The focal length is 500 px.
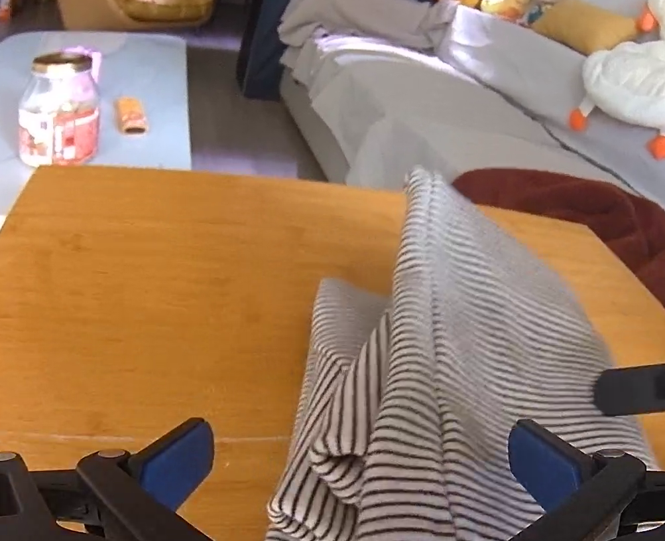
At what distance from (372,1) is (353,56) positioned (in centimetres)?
70.4

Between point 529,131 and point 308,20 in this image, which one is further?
point 308,20

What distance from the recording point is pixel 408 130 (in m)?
1.039

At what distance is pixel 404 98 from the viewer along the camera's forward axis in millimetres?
1209

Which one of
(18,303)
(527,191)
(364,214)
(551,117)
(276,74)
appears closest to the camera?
(18,303)

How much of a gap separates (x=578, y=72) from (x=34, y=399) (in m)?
1.581

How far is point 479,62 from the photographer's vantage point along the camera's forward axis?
69.19 inches

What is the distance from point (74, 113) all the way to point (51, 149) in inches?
2.13

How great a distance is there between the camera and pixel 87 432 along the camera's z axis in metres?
0.189

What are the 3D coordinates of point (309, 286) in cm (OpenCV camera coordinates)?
(-1.5, 1.0, 31.5)

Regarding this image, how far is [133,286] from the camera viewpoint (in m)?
0.275

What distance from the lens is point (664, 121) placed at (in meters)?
0.999

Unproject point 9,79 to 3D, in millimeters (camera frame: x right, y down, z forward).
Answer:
(-696, -419, 849)

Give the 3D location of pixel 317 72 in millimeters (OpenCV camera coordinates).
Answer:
(-58, -680, 1613)

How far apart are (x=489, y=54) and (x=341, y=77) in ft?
2.287

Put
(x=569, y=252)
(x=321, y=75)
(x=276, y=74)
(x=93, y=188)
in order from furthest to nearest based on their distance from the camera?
(x=276, y=74)
(x=321, y=75)
(x=569, y=252)
(x=93, y=188)

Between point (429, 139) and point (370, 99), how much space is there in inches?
12.81

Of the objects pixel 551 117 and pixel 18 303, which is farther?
pixel 551 117

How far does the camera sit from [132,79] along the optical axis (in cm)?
95.8

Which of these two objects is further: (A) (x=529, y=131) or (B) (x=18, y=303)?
(A) (x=529, y=131)

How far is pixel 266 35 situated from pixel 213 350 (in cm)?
221.9

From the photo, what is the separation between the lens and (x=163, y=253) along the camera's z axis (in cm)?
30.7

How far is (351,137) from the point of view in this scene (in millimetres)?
1322
